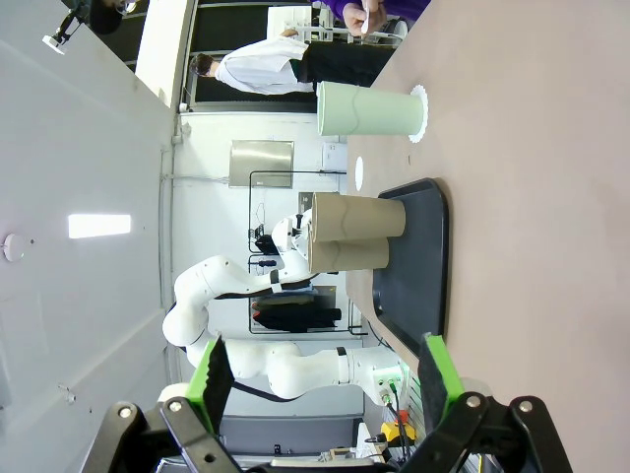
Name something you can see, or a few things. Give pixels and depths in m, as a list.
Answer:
- mint green cup (369, 109): 0.501 m
- coaster (423, 110): 0.511 m

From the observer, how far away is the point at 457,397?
9.4 cm

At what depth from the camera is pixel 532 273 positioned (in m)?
0.28

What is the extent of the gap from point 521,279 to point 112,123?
3.10 m

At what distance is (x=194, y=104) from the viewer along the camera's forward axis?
4067mm

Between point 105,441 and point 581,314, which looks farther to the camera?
point 581,314

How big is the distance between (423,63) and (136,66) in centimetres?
446.7

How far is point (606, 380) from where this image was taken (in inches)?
6.88

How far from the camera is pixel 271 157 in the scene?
13.757ft

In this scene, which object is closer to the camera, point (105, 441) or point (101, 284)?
point (105, 441)

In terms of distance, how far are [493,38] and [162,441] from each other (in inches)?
16.48

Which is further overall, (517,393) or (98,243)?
(98,243)

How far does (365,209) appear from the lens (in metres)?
0.59

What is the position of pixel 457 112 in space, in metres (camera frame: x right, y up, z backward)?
(0.172, 0.167, -0.404)

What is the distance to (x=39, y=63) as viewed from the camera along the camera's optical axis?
4.641ft

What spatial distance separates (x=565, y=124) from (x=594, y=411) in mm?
216

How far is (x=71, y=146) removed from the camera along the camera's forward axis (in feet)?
6.41

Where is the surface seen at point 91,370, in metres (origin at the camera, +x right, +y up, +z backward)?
(-1.736, -0.934, -2.209)
